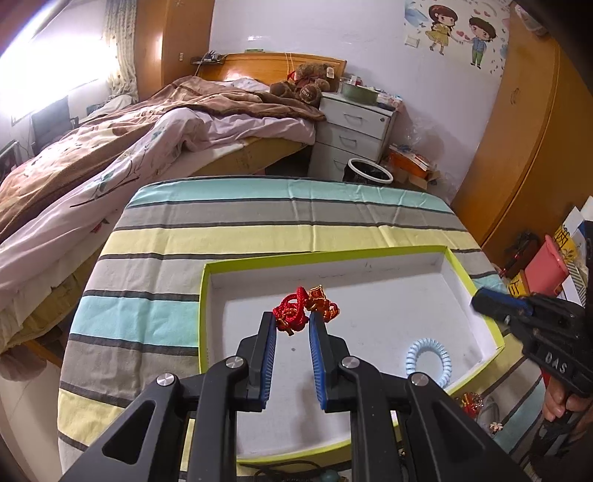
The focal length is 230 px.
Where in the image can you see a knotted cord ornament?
(302, 310)

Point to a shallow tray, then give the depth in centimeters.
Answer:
(460, 269), 22.3 centimeters

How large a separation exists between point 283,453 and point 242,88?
6.076ft

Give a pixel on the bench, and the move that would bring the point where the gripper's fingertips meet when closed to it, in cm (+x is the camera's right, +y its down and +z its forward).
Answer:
(259, 223), offset (-4.1, -7.9, 14.2)

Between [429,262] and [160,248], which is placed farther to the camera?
[429,262]

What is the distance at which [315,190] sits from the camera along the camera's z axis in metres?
0.34

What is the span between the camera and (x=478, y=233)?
2.605ft

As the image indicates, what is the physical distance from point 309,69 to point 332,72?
0.511 ft

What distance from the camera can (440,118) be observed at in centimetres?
107.2

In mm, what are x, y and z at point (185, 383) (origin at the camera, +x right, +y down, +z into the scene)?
(-42, 48, 72)

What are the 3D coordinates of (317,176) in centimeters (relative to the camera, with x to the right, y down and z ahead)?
(14.6, -51.1, 133.9)

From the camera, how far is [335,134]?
3.646ft

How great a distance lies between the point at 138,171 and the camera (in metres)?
0.44

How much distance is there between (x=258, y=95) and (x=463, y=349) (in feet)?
4.62

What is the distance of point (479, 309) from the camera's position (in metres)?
0.14

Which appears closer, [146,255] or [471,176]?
[146,255]

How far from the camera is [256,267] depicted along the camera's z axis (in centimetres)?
19.5

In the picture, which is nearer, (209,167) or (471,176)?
(209,167)

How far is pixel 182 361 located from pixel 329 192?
0.30m

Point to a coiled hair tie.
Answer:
[428,358]

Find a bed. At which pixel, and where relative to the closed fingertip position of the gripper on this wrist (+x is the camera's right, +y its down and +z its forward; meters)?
(148, 126), offset (-0.574, -0.560, 0.520)

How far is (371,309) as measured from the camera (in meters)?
0.20
